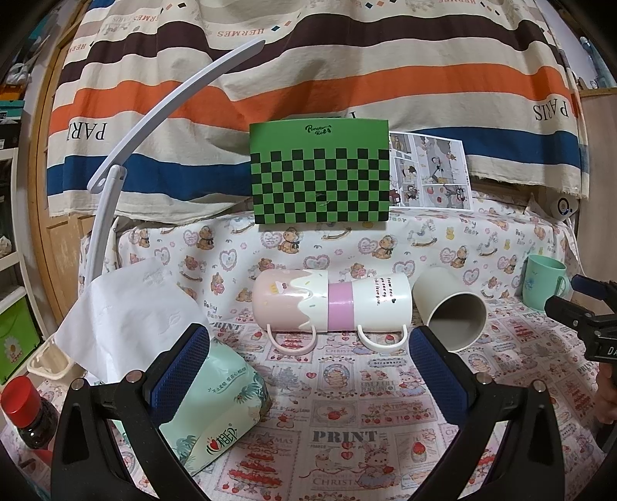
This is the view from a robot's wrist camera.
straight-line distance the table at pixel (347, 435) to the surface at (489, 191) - 52.8 centimetres.
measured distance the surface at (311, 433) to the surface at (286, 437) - 2.2 centimetres.
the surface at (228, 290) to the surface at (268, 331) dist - 10.5 centimetres.
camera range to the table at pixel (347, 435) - 15.3 centimetres.
